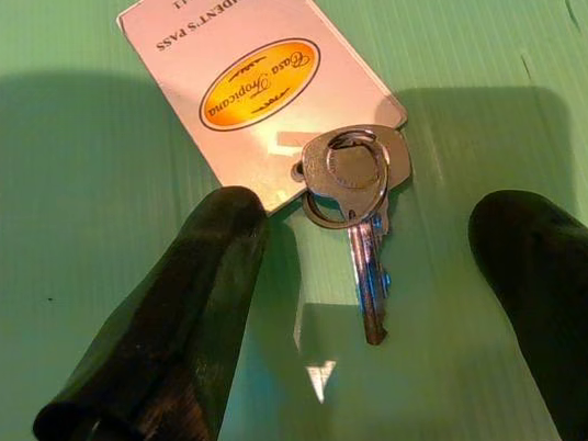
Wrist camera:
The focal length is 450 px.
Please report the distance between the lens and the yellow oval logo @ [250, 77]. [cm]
12.0 cm.
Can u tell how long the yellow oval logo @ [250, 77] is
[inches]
1.5 in.
